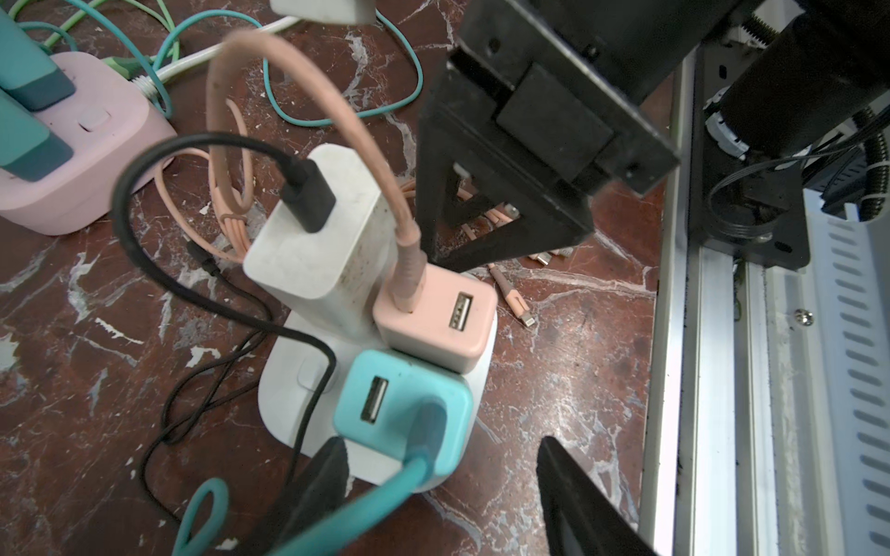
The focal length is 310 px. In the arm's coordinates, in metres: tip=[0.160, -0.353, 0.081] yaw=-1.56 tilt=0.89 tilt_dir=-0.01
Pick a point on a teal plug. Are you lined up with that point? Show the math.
Teal plug: at (404, 404)
Where the gripper would land if lowered vertically: (440, 456)
Gap right in the image ≈ -0.011 m
Gap up in the image ≈ 0.013 m
Image right, in the arm's axes = (cos(yaw), sin(yaw)) = (cos(-1.56), sin(-1.56)) = (0.011, -1.000)
Image up, in the arm's axes = (-sin(yaw), cos(yaw)) = (1.000, 0.011)
Move = gap right × image right + gap up × image up = -0.011 × (0.011, -1.000) + 0.013 × (1.000, 0.011) = (0.013, 0.011) m
New position = tip + move = (0.160, -0.353) + (0.013, 0.011) = (0.173, -0.342) m
Distance to move = √(0.013² + 0.011²) = 0.017 m
Lined up (within 0.02 m)? 0.017 < 0.02, so yes
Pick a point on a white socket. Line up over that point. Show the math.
White socket: at (284, 385)
Where the gripper would land if lowered vertically: (440, 456)
Gap right in the image ≈ -0.068 m
Gap up in the image ≈ 0.024 m
Image right, in the arm's axes = (cos(yaw), sin(yaw)) = (cos(-1.56), sin(-1.56)) = (0.011, -1.000)
Image up, in the arm's axes = (-sin(yaw), cos(yaw)) = (1.000, 0.011)
Move = gap right × image right + gap up × image up = -0.068 × (0.011, -1.000) + 0.024 × (1.000, 0.011) = (0.023, 0.068) m
New position = tip + move = (0.160, -0.353) + (0.023, 0.068) = (0.183, -0.285) m
Distance to move = √(0.023² + 0.068²) = 0.072 m
Lined up before the move (within 0.02 m)? 0.072 ≥ 0.02, so no
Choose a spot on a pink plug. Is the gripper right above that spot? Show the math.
Pink plug: at (434, 318)
Where the gripper would land if lowered vertically: (440, 456)
Gap right in the image ≈ -0.002 m
Gap up in the image ≈ 0.038 m
Image right, in the arm's axes = (cos(yaw), sin(yaw)) = (cos(-1.56), sin(-1.56)) = (0.011, -1.000)
Image up, in the arm's axes = (-sin(yaw), cos(yaw)) = (1.000, 0.011)
Move = gap right × image right + gap up × image up = -0.002 × (0.011, -1.000) + 0.038 × (1.000, 0.011) = (0.038, 0.002) m
New position = tip + move = (0.160, -0.353) + (0.038, 0.002) = (0.198, -0.351) m
Distance to move = √(0.038² + 0.002²) = 0.038 m
Lined up (within 0.02 m)? 0.038 ≥ 0.02, so no
